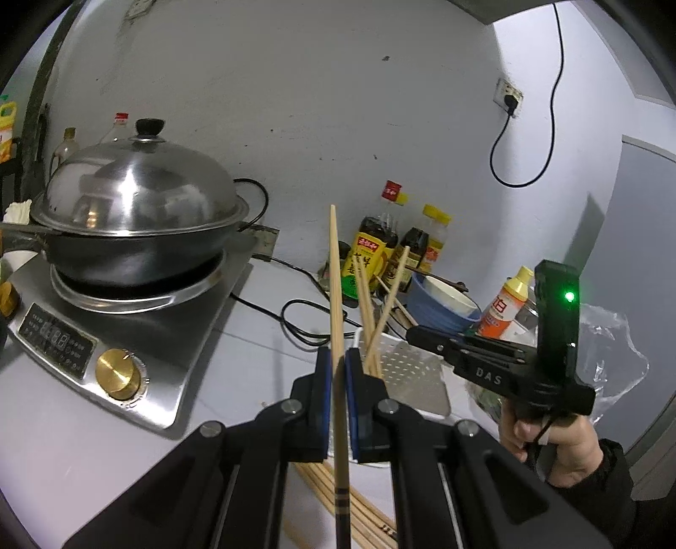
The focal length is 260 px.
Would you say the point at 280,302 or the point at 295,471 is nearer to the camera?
the point at 295,471

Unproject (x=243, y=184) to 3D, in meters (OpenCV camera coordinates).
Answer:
(-0.201, -0.227, 0.514)

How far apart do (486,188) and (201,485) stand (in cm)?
73.8

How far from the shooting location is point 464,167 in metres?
0.531

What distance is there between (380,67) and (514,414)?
0.636 m

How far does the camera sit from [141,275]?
20.4 cm

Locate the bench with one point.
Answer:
(105, 443)

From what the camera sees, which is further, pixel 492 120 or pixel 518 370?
pixel 492 120

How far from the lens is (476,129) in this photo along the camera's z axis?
1.577 ft

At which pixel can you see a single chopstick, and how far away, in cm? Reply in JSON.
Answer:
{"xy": [336, 295], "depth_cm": 16.5}

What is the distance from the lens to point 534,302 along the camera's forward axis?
0.400 meters

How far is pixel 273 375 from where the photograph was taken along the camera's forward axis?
325 millimetres

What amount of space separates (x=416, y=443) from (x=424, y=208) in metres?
0.541

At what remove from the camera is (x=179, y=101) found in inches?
15.27

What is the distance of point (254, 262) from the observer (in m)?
0.571

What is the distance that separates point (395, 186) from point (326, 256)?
9.79 inches

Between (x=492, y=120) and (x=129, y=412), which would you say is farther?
(x=492, y=120)

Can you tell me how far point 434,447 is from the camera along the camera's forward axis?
0.062 m

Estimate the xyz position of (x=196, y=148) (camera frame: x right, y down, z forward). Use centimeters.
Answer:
(-30.6, -31.0, 45.4)
